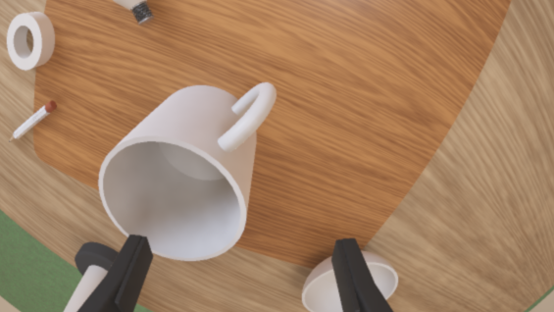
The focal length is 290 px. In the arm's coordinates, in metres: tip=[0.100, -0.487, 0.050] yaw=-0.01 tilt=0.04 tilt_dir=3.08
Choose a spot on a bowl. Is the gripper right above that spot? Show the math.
Bowl: pixel (327, 290)
Going straight down, the gripper lands at: (245, 211)
Offset right in the image ≈ 0.086 m
Offset up in the image ≈ -0.201 m
Image right, in the arm's axes = (cos(yaw), sin(yaw)) = (cos(-0.01), sin(-0.01)) = (1.000, -0.010)
Image up, in the arm's axes = (-sin(yaw), cos(yaw)) = (0.010, 1.000)
Move = offset right * image right + offset up * image up = 0.086 * (1.000, -0.010) + (-0.201) * (0.010, 1.000) = (0.084, -0.202) m
Goal = tip + move = (0.100, -0.487) + (0.084, -0.202) = (0.184, -0.689) m
Distance to move = sqrt(0.084^2 + (-0.202)^2) = 0.219 m
Lined up (within 0.02 m)? 0.219 >= 0.02, so no
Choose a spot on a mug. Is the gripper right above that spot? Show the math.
Mug: pixel (182, 180)
Going straight down, the gripper lands at: (245, 211)
Offset right in the image ≈ -0.065 m
Offset up in the image ≈ -0.039 m, after correcting for the viewing angle (in raw pixels, the point is above the landing spot)
Image right, in the arm's axes = (cos(yaw), sin(yaw)) = (cos(-0.01), sin(-0.01)) = (1.000, -0.010)
Image up, in the arm's axes = (-sin(yaw), cos(yaw)) = (0.010, 1.000)
Move = offset right * image right + offset up * image up = -0.065 * (1.000, -0.010) + (-0.039) * (0.010, 1.000) = (-0.065, -0.038) m
Goal = tip + move = (0.100, -0.487) + (-0.065, -0.038) = (0.035, -0.525) m
Distance to move = sqrt((-0.065)^2 + (-0.038)^2) = 0.075 m
Lined up (within 0.02 m)? 0.075 >= 0.02, so no
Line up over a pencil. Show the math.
Pencil: pixel (34, 120)
Going straight down, the gripper lands at: (245, 211)
Offset right in the image ≈ -0.231 m
Offset up in the image ≈ 0.019 m
Image right, in the arm's axes = (cos(yaw), sin(yaw)) = (cos(-0.01), sin(-0.01)) = (1.000, -0.010)
Image up, in the arm's axes = (-sin(yaw), cos(yaw)) = (0.010, 1.000)
Move = offset right * image right + offset up * image up = -0.231 * (1.000, -0.010) + 0.019 * (0.010, 1.000) = (-0.231, 0.021) m
Goal = tip + move = (0.100, -0.487) + (-0.231, 0.021) = (-0.131, -0.466) m
Distance to move = sqrt((-0.231)^2 + 0.021^2) = 0.232 m
Lined up before the move (within 0.02 m)? 0.232 >= 0.02, so no
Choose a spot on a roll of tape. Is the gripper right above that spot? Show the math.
Roll of tape: pixel (40, 38)
Going straight down, the gripper lands at: (245, 211)
Offset right in the image ≈ -0.188 m
Offset up in the image ≈ 0.099 m
Image right, in the arm's axes = (cos(yaw), sin(yaw)) = (cos(-0.01), sin(-0.01)) = (1.000, -0.010)
Image up, in the arm's axes = (-sin(yaw), cos(yaw)) = (0.010, 1.000)
Move = offset right * image right + offset up * image up = -0.188 * (1.000, -0.010) + 0.099 * (0.010, 1.000) = (-0.187, 0.101) m
Goal = tip + move = (0.100, -0.487) + (-0.187, 0.101) = (-0.087, -0.386) m
Distance to move = sqrt((-0.187)^2 + 0.101^2) = 0.213 m
Lined up (within 0.02 m)? 0.213 >= 0.02, so no
